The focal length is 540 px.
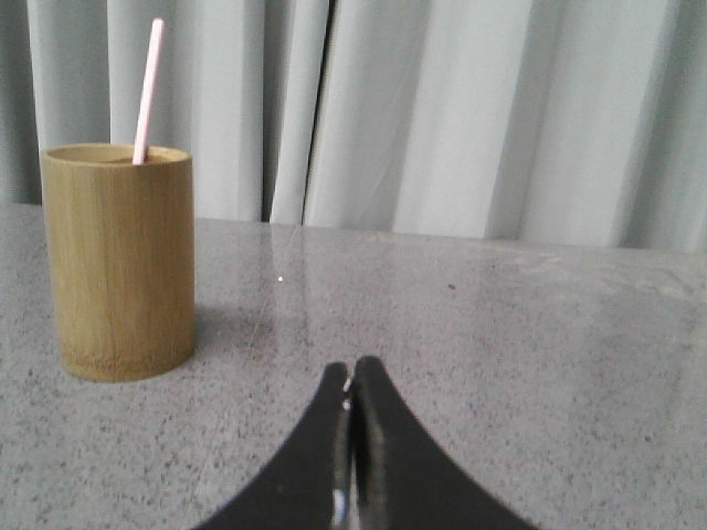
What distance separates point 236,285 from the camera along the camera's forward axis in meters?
0.479

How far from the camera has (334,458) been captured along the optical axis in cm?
7.6

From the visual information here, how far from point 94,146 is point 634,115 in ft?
1.959

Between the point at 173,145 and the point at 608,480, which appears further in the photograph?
the point at 173,145

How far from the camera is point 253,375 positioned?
13.25 inches

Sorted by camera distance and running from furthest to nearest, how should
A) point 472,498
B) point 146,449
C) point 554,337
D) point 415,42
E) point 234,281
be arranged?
point 415,42 > point 234,281 > point 554,337 > point 146,449 > point 472,498

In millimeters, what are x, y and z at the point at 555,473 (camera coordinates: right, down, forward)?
(102, 110, 273)

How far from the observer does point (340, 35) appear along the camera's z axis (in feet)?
2.063

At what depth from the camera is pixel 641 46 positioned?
0.631 metres

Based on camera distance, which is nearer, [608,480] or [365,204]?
[608,480]

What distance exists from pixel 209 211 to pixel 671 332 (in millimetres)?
522

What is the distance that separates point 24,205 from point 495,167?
581mm

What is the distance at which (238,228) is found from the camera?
2.154ft

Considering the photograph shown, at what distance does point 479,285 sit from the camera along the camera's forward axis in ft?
1.733

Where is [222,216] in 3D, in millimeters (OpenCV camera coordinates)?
(-163, -45, 694)

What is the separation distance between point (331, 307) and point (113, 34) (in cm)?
43.0

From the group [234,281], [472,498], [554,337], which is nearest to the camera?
[472,498]

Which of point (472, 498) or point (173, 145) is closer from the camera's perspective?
point (472, 498)

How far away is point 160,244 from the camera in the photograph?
0.991ft

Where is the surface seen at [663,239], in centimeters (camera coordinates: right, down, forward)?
(41.3, -1.7, 72.4)

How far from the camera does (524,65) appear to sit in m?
0.636

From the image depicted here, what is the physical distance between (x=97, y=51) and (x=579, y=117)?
0.599 m

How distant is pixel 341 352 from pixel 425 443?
0.979 ft
